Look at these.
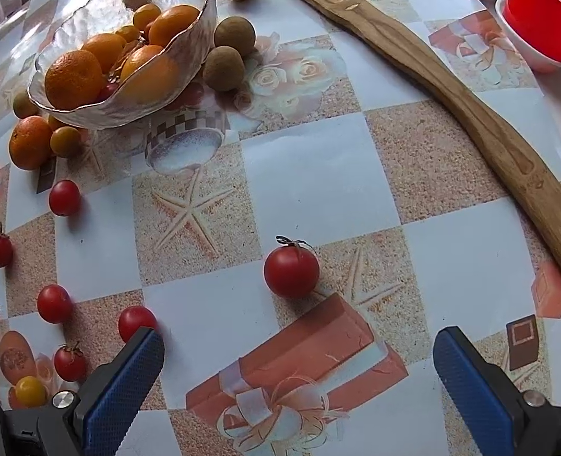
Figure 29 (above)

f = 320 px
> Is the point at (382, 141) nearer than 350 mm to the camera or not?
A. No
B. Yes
B
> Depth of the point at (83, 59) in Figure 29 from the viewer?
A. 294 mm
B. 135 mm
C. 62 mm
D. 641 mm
B
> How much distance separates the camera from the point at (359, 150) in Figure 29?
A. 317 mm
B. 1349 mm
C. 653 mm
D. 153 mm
D
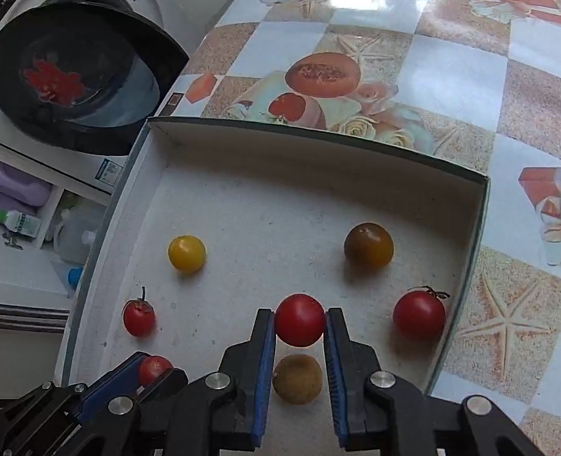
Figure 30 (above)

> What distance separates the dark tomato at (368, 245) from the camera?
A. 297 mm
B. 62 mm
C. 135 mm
C
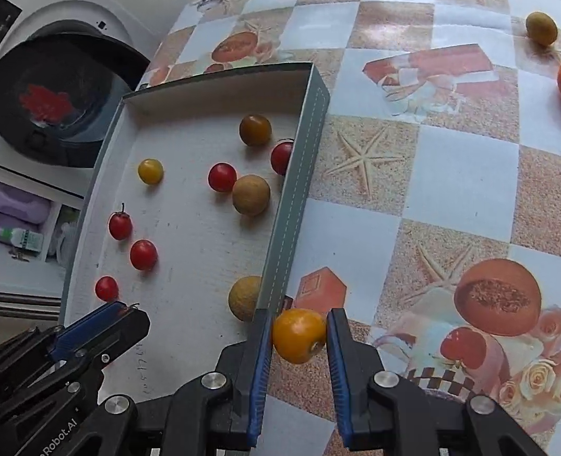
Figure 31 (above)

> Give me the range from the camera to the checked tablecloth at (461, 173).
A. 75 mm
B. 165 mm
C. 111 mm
B
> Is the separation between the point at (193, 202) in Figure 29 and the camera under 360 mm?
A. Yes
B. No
A
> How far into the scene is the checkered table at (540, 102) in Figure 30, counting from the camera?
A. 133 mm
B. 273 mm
A
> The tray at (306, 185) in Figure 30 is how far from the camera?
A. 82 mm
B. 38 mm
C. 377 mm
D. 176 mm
D
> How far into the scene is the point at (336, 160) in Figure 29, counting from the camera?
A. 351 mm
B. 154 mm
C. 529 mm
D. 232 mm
B
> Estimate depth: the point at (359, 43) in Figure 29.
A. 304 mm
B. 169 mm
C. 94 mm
B
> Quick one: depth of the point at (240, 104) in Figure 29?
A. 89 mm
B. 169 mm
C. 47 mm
B
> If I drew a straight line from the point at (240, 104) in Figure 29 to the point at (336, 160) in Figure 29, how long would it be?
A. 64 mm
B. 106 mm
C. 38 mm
A
